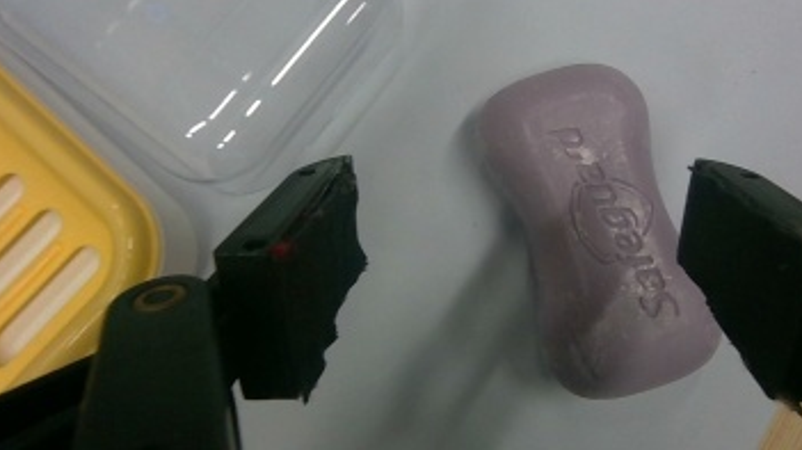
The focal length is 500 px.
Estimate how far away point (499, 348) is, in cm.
15.4
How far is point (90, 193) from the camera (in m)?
0.126
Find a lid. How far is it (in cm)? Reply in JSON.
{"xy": [197, 12], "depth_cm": 17.3}
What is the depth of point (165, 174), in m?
0.163
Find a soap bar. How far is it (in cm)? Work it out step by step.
Pixel: (631, 332)
Opposite edges: (545, 75), (647, 389)
Span in the image = sqrt((647 - 545)^2 + (389 - 75)^2) = 330 px
Physical span: about 8.9 cm
Depth = focal length * physical span / span in the image = 500 * 8.9 / 330 = 13.5 cm
